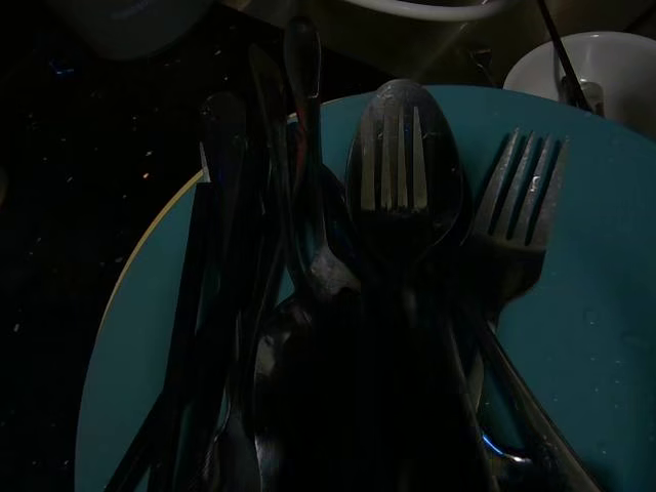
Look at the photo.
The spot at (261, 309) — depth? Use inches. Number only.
5.2
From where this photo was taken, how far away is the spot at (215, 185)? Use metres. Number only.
0.157
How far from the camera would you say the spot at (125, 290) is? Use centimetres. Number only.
15.7
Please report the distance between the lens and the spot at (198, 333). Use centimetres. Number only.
12.7
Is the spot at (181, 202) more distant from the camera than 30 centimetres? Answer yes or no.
No.
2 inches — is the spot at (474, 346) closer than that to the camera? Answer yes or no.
No.
